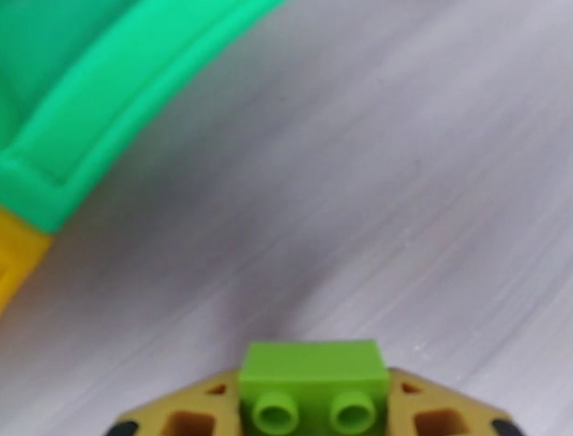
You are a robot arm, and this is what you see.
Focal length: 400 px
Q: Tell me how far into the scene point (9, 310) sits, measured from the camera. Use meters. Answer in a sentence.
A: The z-distance from the camera to point (9, 310) is 0.130 meters.
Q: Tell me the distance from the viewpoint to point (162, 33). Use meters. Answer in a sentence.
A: From the viewpoint of this photo, point (162, 33) is 0.091 meters away.
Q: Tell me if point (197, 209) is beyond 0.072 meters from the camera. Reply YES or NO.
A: YES.
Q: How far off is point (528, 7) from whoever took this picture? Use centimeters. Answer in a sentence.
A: Point (528, 7) has a depth from the camera of 14.0 centimeters.
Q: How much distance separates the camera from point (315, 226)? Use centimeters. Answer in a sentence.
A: Point (315, 226) appears at a camera distance of 13.8 centimeters.
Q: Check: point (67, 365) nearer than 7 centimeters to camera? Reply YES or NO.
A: NO.
